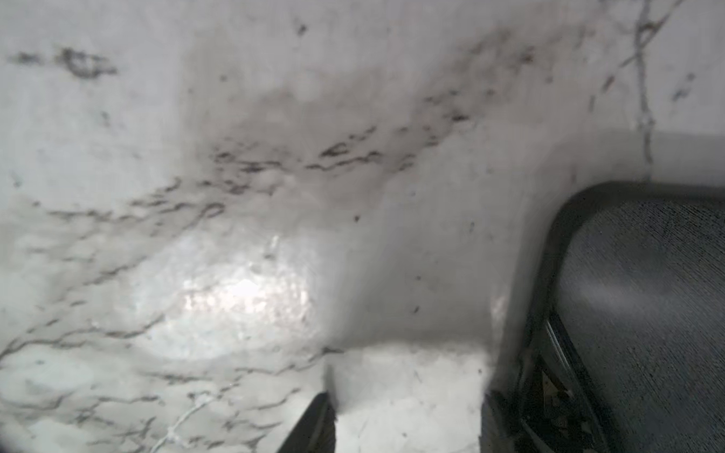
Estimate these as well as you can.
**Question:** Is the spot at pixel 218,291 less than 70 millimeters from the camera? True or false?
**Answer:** False

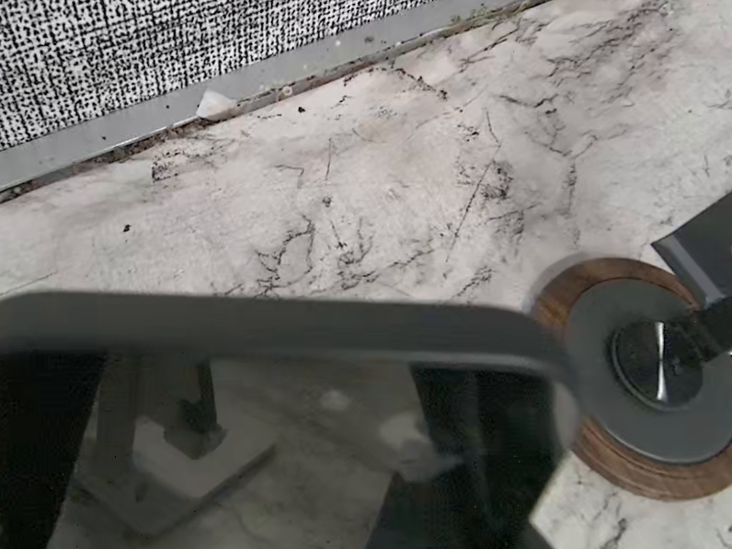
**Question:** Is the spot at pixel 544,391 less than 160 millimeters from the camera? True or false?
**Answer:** True

